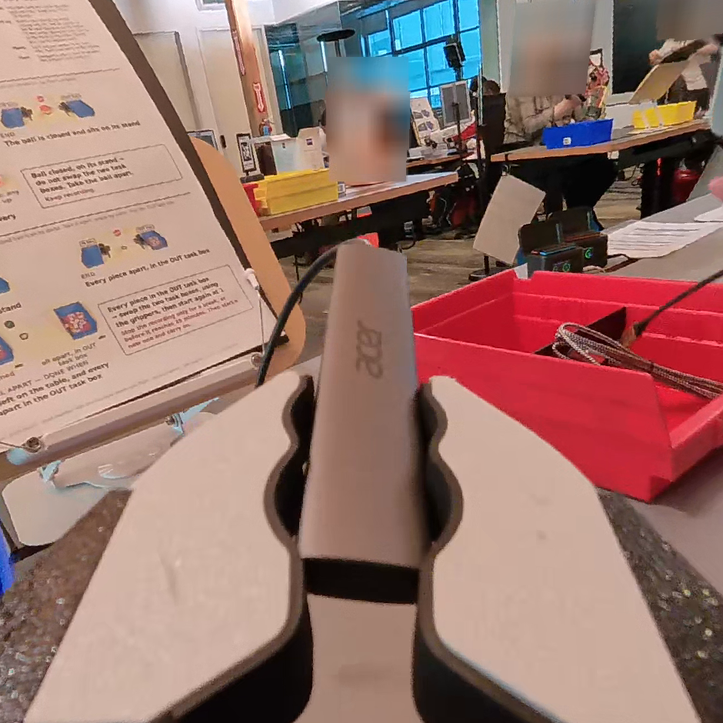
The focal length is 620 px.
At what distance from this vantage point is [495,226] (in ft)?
12.129

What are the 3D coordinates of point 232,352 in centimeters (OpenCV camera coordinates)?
(-11.1, -0.1, 54.5)

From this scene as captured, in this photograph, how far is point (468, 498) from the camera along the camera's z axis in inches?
3.54

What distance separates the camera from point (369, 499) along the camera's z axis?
9.7cm

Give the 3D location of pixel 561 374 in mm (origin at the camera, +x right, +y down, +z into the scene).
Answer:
(142, 15, 440)

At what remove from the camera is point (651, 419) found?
39.7 centimetres

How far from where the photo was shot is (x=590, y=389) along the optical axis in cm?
42.5

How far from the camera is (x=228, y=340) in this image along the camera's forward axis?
54.8 centimetres

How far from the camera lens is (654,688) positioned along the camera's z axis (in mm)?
62

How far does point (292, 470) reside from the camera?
0.100 m

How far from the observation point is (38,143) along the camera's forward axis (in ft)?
1.732
